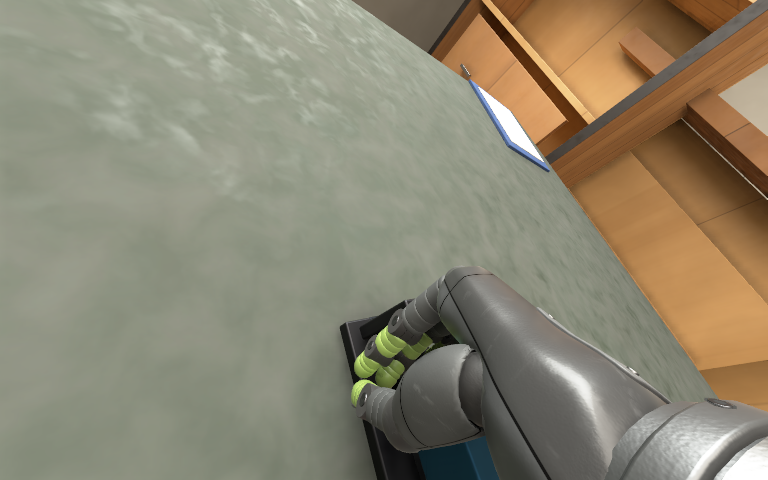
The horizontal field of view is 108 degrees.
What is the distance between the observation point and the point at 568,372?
6.7 cm

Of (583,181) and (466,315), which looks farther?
(583,181)

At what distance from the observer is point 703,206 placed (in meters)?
1.412

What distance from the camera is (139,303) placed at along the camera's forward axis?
0.529ft

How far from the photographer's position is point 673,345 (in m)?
0.812

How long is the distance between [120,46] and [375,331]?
0.325 m

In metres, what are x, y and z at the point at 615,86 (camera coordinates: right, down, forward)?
(1.264, -0.838, 1.530)

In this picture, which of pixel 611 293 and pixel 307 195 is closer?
pixel 307 195

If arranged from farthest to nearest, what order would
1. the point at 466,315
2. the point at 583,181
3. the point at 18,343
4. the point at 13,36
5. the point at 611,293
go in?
the point at 583,181, the point at 611,293, the point at 13,36, the point at 18,343, the point at 466,315

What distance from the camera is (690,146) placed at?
145.1 centimetres

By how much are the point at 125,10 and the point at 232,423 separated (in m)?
0.376

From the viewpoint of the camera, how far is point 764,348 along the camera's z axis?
1.173 meters

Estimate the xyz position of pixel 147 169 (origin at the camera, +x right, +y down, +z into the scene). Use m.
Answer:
(-0.171, -0.051, 0.203)

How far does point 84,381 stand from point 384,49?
0.758 meters

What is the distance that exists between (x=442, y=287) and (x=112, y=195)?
215 mm

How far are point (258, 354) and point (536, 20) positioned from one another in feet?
8.249

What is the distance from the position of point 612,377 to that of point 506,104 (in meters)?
1.822

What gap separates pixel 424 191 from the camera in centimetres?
42.4

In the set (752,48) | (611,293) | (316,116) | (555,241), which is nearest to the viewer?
(316,116)

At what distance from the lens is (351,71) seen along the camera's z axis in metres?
0.493

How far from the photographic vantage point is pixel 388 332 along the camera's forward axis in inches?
6.42

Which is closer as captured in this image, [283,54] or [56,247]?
[56,247]

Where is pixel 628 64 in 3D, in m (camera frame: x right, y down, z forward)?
(1.300, -0.933, 1.491)
